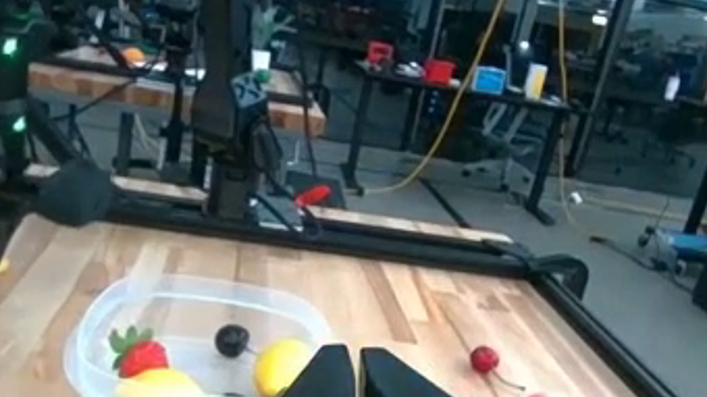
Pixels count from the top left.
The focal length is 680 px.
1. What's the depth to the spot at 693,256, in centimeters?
377 cm or so.
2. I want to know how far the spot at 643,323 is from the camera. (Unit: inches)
It's about 123 in away.
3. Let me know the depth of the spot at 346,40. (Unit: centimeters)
Close to 439 cm.
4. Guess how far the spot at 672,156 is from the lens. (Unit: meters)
4.80 m from the camera.
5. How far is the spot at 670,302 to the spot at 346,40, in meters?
roughly 2.41 m
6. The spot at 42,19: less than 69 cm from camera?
yes
